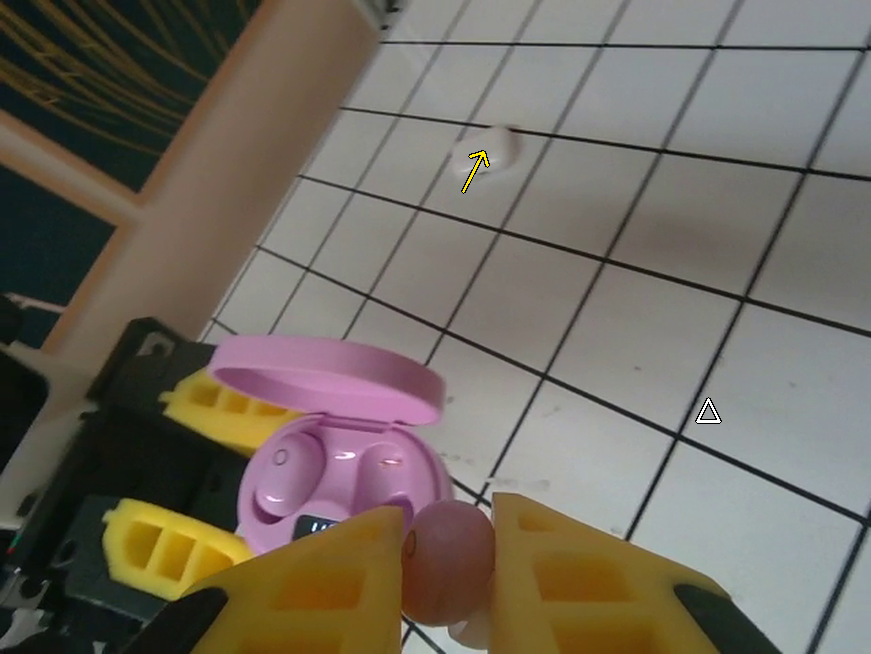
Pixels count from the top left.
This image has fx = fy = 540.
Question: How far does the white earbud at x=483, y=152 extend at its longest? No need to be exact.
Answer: 7 cm

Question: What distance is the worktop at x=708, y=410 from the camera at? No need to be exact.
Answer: 33 cm

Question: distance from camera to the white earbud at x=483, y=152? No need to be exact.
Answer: 49 cm

